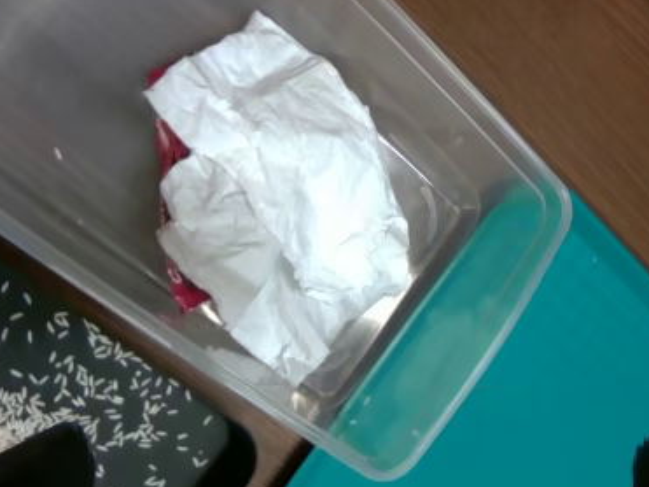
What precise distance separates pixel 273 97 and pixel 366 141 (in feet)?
0.19

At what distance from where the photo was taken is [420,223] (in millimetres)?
383

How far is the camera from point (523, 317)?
1.358 feet

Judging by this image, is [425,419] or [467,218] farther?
[467,218]

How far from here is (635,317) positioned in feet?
1.46

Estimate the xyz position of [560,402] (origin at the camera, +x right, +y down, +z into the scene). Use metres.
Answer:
(0.184, 0.123, 0.427)

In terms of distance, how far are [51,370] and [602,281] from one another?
38.9cm

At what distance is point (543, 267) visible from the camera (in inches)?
11.72

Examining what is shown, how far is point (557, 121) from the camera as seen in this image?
42.2cm

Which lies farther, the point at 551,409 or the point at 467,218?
the point at 551,409

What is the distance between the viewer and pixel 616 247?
0.42m

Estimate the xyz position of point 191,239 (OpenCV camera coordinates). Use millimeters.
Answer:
(-66, -2, 292)

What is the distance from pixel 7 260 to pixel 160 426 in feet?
0.41

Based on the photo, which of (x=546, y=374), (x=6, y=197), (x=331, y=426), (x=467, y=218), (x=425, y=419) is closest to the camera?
(x=425, y=419)

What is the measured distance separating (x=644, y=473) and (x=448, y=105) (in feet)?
0.81

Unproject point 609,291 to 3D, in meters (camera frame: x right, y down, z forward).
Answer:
(0.228, 0.038, 0.436)

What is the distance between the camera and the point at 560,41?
42.0 centimetres

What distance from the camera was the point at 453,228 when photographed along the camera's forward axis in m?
0.39

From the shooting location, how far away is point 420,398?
1.051 feet

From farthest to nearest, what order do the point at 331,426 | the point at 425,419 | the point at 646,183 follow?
the point at 646,183
the point at 331,426
the point at 425,419

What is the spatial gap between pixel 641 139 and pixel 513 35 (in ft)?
0.47

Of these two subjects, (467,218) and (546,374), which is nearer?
(467,218)

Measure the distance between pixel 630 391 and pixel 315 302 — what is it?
0.29 m
